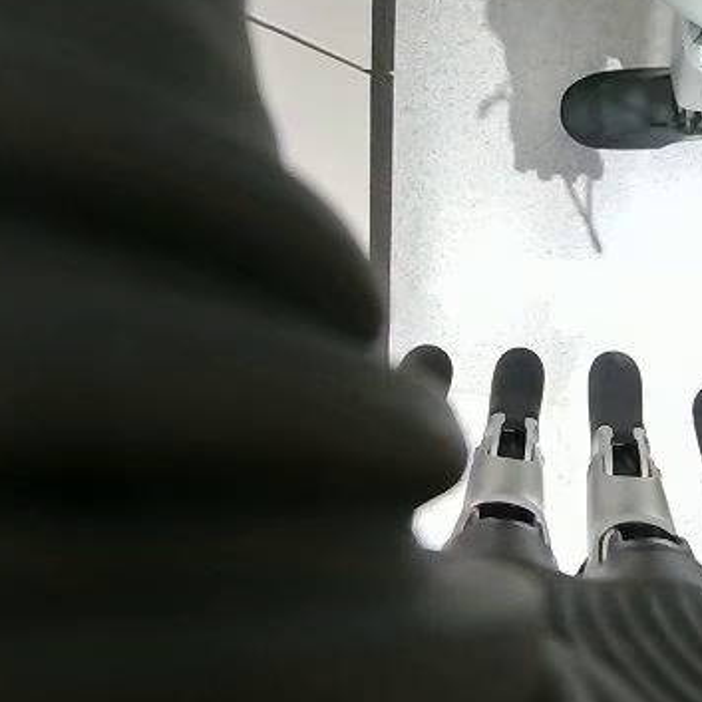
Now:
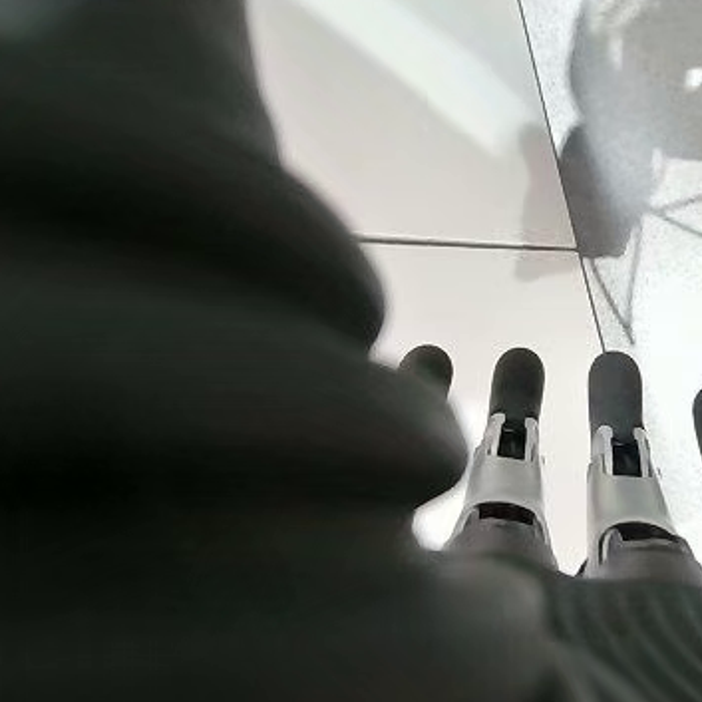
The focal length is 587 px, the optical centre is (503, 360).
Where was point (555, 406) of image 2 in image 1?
hidden
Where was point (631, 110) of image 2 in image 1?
out of view
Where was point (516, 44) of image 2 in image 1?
out of view
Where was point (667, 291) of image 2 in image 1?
[464, 158]
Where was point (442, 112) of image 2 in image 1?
out of view
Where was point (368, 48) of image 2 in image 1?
out of view
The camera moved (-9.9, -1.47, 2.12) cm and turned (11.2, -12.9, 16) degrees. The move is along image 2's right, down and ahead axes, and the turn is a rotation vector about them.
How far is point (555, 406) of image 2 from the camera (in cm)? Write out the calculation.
Same point in image 1: hidden, so can't triangulate
Estimated depth ≈ 37.5 cm
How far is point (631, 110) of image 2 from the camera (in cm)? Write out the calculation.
Same point in image 1: out of view, so can't triangulate
Estimated depth ≈ 53.4 cm
